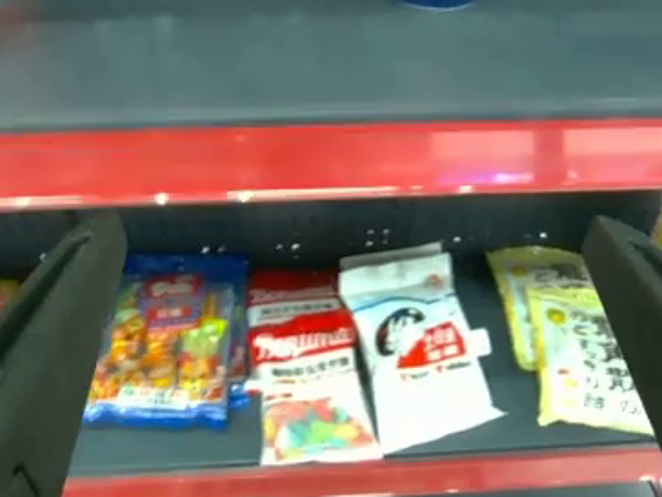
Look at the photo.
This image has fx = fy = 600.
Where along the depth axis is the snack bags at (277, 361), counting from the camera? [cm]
65.7 cm.

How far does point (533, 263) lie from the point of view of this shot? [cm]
80.2 cm.

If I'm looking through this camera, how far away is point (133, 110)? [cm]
32.5 cm.

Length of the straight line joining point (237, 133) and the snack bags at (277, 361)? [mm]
385 mm.

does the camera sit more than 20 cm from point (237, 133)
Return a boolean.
True

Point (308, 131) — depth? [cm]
32.3 cm.

